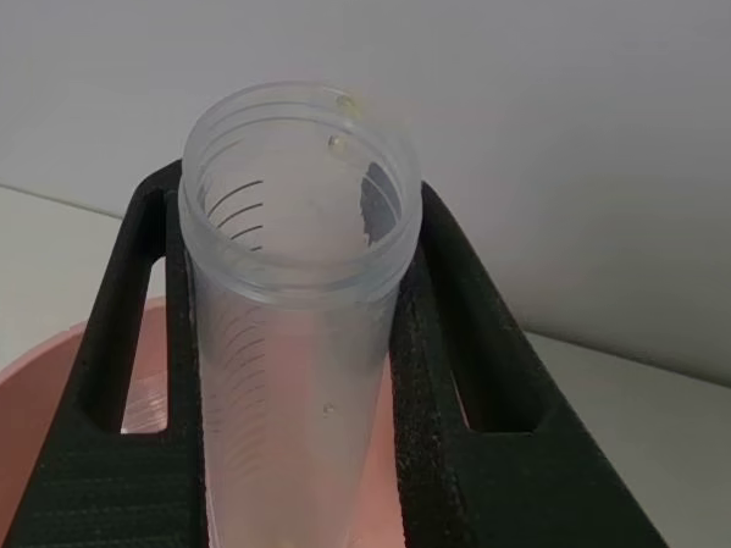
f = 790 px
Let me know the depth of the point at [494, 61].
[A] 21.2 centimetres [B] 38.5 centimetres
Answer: [A]
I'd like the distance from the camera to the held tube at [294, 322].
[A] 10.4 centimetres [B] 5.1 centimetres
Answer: [A]
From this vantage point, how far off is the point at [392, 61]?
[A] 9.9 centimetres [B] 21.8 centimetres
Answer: [B]
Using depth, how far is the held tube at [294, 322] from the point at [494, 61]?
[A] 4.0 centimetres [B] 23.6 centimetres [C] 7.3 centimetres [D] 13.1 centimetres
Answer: [D]
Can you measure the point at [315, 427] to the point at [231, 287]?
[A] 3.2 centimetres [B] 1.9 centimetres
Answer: [A]
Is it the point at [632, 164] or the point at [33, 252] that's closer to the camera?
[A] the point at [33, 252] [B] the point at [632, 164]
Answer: [B]
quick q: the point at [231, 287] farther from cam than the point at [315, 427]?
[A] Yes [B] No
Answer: [B]
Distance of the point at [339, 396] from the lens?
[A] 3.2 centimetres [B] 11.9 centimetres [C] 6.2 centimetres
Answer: [B]
